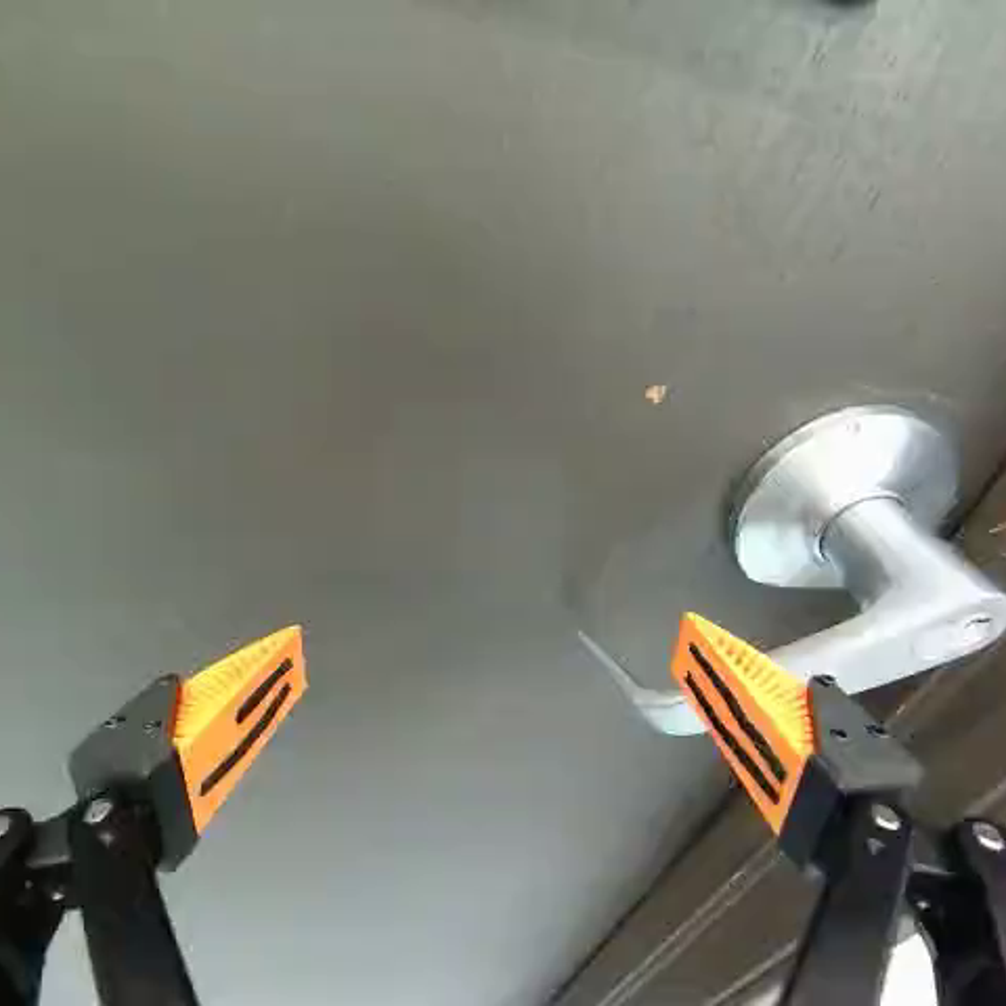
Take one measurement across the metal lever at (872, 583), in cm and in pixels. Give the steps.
Real size ≈ 9.1 cm
Edges: (810, 423), (908, 673)
Size in the image = sqrt((908 - 810)^2 + (673 - 423)^2) = 269 px
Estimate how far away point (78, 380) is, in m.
0.173
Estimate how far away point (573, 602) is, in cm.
23.5
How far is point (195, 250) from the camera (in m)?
0.154
